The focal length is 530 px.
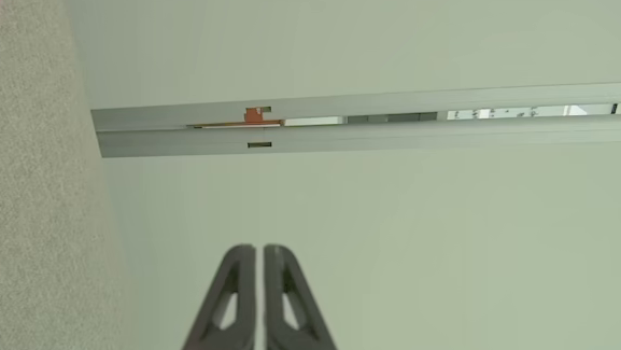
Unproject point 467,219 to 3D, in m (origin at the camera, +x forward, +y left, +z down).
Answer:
(0.814, -0.232, 0.068)

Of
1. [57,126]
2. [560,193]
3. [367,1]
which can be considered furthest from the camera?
[560,193]

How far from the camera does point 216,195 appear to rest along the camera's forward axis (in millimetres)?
777

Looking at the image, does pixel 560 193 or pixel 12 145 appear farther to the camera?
pixel 560 193

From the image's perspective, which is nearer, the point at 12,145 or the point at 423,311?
the point at 12,145

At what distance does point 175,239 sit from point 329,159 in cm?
27.1

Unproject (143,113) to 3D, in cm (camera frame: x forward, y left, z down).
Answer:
(72.1, 23.3, -8.6)

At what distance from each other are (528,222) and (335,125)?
1.090ft

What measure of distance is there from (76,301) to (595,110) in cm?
70.4

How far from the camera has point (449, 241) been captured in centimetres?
83.0

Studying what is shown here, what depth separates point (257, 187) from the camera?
2.541 ft

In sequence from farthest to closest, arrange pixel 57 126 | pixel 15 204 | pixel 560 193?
pixel 560 193 > pixel 57 126 > pixel 15 204

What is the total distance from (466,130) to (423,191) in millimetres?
102

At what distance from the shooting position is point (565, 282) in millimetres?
871

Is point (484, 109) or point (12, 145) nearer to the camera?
point (12, 145)

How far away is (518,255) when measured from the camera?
84.6cm

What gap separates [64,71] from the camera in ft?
1.087

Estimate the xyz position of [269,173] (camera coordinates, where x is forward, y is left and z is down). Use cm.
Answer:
(76.7, 6.0, -0.1)

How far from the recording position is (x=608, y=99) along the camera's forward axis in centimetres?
74.7

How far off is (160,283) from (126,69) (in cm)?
35.5

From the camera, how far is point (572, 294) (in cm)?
88.3

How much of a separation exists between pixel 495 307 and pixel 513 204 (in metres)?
0.192

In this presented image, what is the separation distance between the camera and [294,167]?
2.509ft
